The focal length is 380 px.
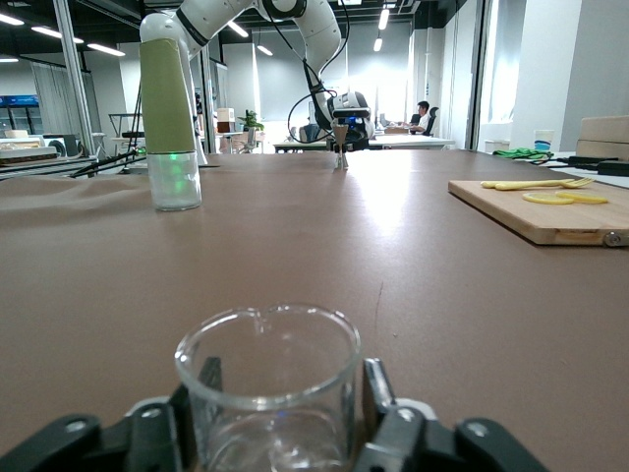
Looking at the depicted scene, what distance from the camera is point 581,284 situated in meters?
0.277

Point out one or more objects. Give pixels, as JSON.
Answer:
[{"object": "clear glass beaker", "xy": [266, 393]}]

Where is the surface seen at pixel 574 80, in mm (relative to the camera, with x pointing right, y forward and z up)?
(1754, 2566, 1073)

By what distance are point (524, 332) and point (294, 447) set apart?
0.506ft

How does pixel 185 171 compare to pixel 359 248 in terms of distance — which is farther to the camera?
pixel 185 171

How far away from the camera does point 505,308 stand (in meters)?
0.244

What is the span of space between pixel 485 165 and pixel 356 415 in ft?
3.466

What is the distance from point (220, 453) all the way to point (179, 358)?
64 mm

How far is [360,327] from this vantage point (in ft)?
0.734

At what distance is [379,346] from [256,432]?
0.318 ft

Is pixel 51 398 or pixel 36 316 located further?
pixel 36 316

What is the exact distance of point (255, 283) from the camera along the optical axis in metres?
0.290

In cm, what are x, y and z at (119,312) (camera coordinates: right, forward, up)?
(-13.0, 24.9, -4.9)

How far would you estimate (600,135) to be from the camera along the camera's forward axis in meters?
1.082

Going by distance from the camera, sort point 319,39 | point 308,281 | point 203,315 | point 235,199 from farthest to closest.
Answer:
1. point 319,39
2. point 235,199
3. point 308,281
4. point 203,315

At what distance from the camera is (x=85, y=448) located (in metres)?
0.098

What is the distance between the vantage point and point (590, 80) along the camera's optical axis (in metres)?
2.545

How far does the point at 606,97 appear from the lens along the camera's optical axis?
2547 millimetres
